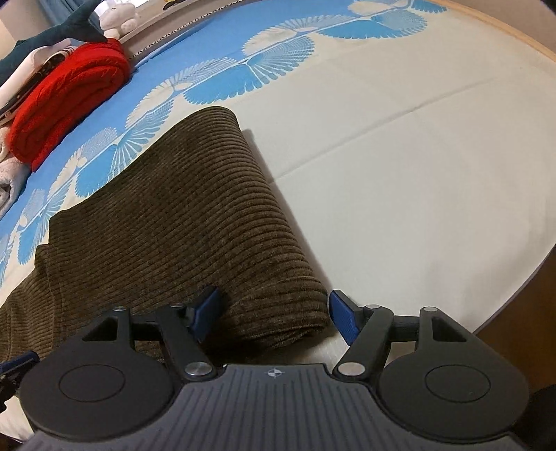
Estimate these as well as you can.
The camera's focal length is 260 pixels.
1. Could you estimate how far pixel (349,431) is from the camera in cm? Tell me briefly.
The depth of pixel (349,431) is 3.9 centimeters.
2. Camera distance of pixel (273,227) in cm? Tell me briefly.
The camera sees pixel (273,227) at a depth of 15.7 centimeters.
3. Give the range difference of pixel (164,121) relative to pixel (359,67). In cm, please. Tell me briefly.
Pixel (164,121) sits deeper in the scene than pixel (359,67), by 9.7 centimeters.
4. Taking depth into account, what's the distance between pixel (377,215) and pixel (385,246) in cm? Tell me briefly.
Measured point to point, pixel (377,215) and pixel (385,246) are 2.5 centimeters apart.
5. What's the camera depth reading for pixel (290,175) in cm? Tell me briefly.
The camera is separated from pixel (290,175) by 22.3 centimeters.
